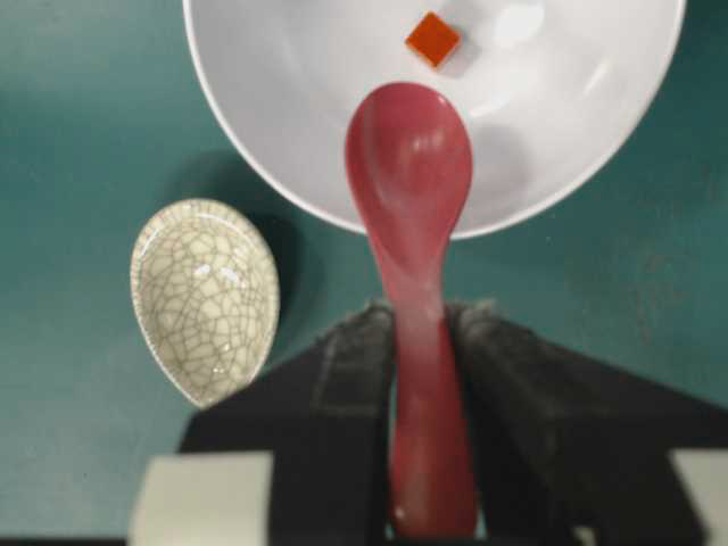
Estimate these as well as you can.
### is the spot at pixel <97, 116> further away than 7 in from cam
yes

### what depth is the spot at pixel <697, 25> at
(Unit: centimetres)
approximately 28.0 cm

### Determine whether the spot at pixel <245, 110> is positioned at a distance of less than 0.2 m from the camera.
no

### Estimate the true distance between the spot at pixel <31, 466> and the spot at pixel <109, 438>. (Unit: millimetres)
approximately 47 mm

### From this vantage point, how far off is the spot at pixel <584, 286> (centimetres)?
approximately 30.5 cm

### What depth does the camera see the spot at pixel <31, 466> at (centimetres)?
approximately 36.5 cm

